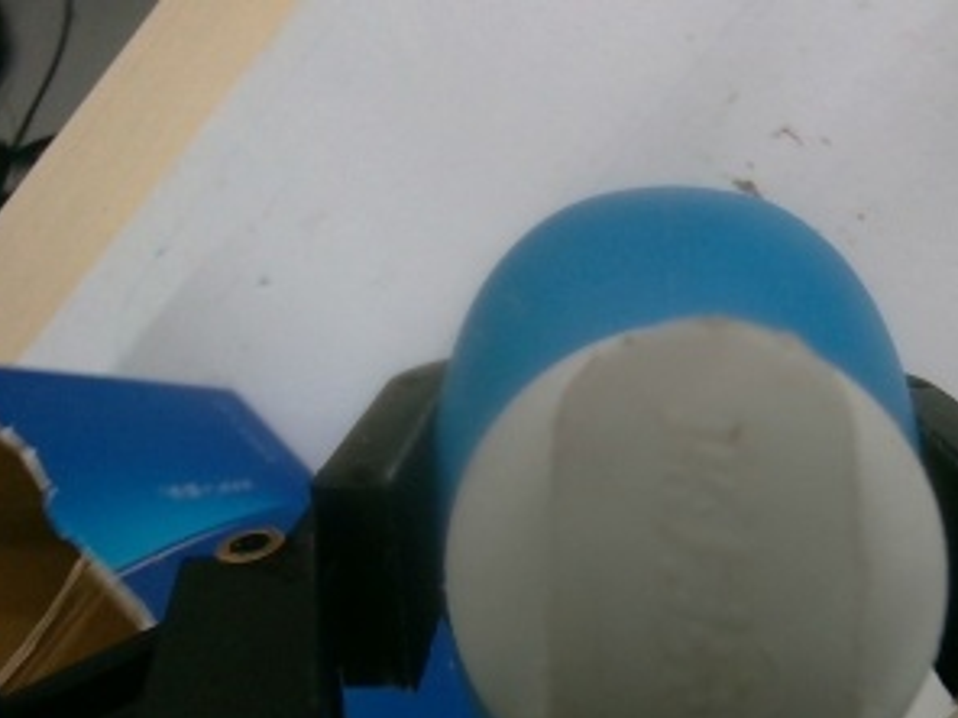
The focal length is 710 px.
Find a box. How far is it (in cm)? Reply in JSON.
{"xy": [82, 477], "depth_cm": 24.3}
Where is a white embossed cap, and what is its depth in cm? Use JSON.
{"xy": [697, 567], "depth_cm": 6.1}
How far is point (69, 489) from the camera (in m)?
0.234
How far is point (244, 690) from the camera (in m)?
0.054
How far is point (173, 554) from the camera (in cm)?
24.5
